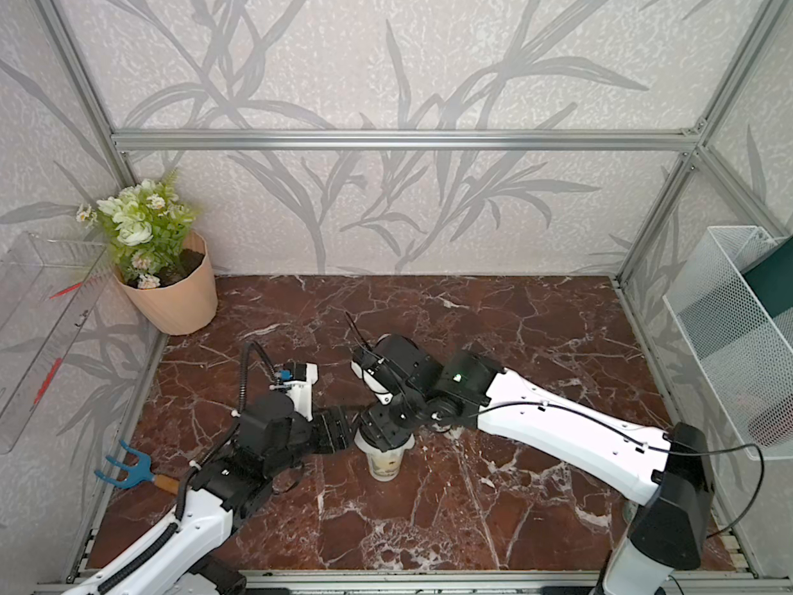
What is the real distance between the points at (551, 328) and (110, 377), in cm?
99.4
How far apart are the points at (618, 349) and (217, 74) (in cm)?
102.4
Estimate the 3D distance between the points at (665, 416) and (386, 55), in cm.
90.5
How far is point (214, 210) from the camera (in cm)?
111.4
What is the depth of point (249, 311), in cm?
116.3
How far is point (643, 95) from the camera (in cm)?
91.7
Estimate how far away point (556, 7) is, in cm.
80.5
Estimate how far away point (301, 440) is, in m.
0.689
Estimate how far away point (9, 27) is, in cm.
72.6
